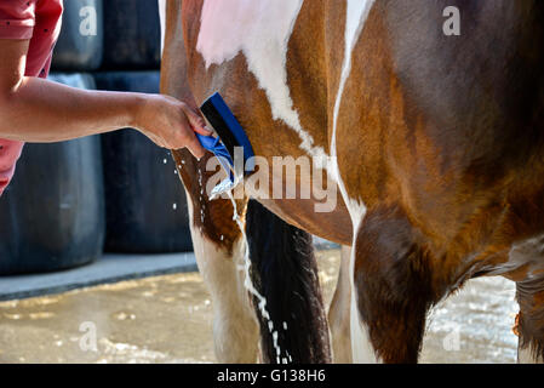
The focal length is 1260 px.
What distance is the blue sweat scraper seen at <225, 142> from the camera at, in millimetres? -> The depth is 2569 mm.
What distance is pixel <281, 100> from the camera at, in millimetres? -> The depth is 2454 mm.
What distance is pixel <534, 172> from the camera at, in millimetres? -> The depth is 2051 mm.
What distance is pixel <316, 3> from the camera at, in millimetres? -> The depth is 2327 mm.
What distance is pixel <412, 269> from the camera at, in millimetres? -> The depth is 2119 mm.
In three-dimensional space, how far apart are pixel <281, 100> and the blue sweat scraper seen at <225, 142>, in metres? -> About 0.179 m.
